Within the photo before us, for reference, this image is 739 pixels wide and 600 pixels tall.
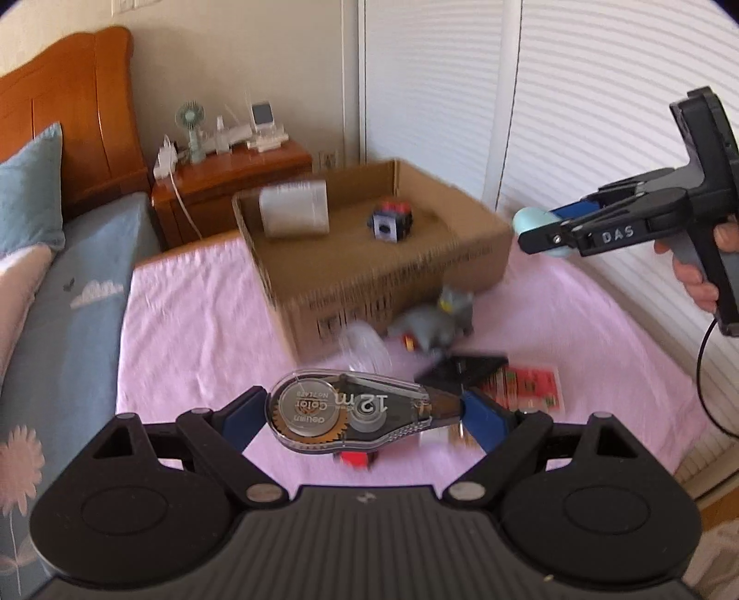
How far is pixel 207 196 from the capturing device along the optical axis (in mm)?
833

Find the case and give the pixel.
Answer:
(535, 226)

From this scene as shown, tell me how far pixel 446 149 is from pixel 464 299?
74.5cm

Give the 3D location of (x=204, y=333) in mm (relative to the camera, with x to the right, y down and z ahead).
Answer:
(-167, 24, 330)

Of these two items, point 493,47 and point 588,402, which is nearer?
point 588,402

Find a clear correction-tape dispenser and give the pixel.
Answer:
(351, 411)

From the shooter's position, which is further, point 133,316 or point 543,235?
point 133,316

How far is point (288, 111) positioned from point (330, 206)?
3.039ft

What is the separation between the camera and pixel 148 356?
306mm

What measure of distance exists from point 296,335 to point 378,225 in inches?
7.74

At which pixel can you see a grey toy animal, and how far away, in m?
(433,322), 0.281 m

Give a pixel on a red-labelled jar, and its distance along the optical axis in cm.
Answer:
(527, 388), 26.4 cm

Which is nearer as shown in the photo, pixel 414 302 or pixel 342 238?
pixel 414 302

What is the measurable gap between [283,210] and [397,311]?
0.649 ft

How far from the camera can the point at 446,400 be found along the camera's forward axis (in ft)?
0.44

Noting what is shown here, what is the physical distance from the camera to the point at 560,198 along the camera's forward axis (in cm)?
56.8

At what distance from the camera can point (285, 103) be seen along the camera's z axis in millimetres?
1112

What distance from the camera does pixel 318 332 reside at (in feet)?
0.91

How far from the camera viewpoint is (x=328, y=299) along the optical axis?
261 millimetres

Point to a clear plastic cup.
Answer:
(364, 346)

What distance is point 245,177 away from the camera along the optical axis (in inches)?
33.82

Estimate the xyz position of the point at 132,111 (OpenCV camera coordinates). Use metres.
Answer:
(-0.704, -0.599, 0.733)
